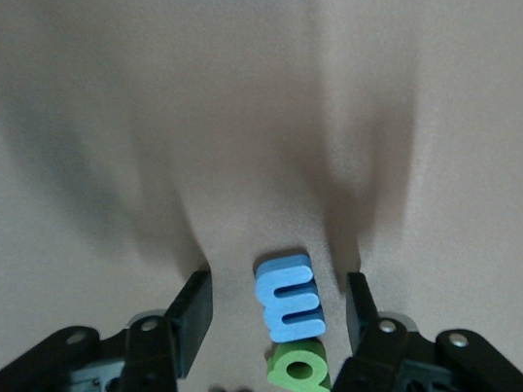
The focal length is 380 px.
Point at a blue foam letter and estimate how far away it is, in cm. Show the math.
Location: (291, 299)
Edge pixels: (263, 305), (316, 292)
Apparent size = sqrt((316 - 263)^2 + (305 - 292)^2) = 55 px
Actual size ≈ 2.2 cm
Depth = focal length * actual size / apparent size = 380 * 2.2 / 55 = 15.2 cm
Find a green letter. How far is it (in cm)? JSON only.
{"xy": [299, 368], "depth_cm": 17.1}
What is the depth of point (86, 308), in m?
0.157
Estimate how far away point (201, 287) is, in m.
0.144
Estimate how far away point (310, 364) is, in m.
0.164
